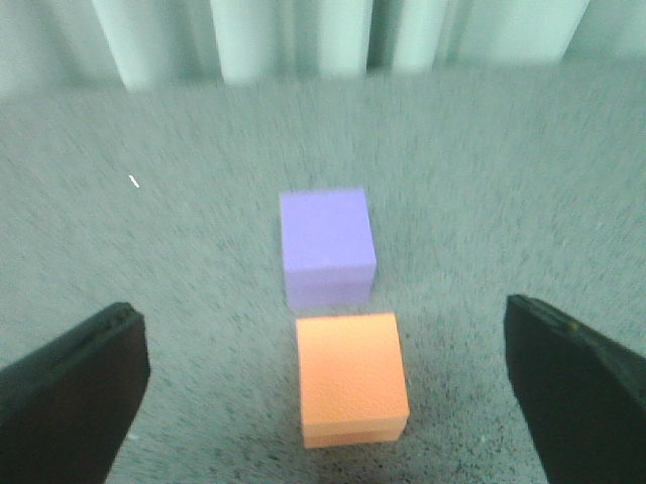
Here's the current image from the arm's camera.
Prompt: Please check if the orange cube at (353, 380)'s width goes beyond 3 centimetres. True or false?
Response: true

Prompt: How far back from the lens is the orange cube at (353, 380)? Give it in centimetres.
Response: 27.3 centimetres

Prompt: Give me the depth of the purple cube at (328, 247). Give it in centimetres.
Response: 32.3 centimetres

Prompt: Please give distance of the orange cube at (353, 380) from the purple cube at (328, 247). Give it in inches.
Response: 3.4 inches

